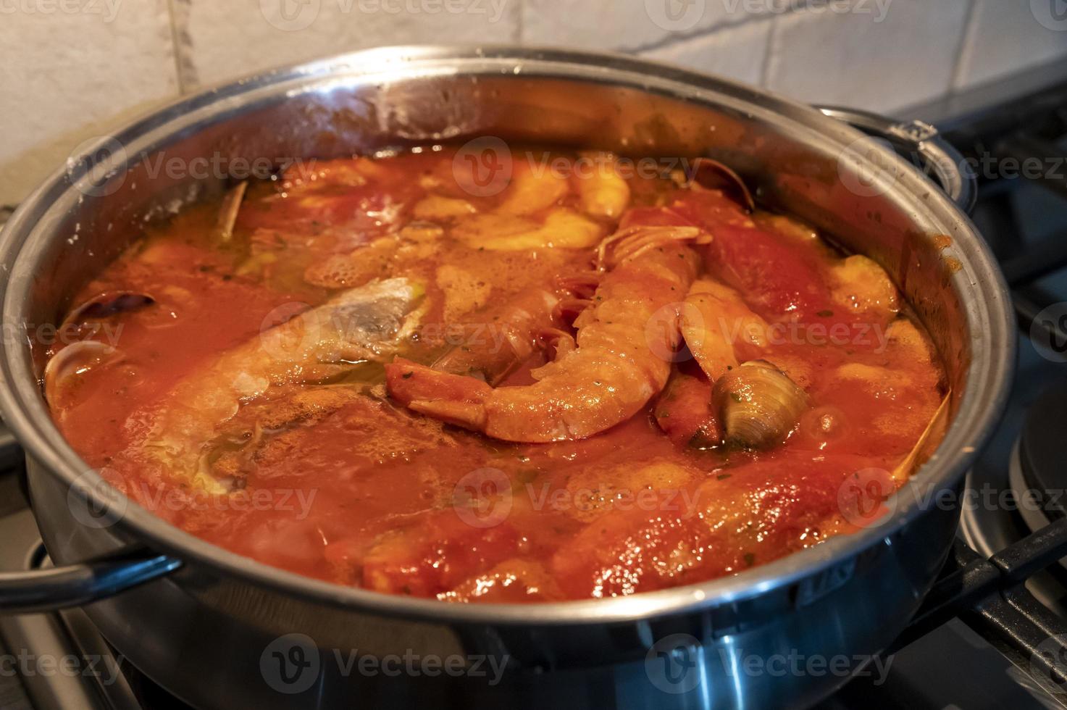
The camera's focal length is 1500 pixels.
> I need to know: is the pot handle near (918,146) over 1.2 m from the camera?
No.
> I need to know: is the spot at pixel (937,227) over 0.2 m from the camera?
Yes.
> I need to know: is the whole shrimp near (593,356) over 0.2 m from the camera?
Yes.
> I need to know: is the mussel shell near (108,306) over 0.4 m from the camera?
Yes.
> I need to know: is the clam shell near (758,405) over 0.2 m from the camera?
Yes.
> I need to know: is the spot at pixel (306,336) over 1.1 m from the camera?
No.
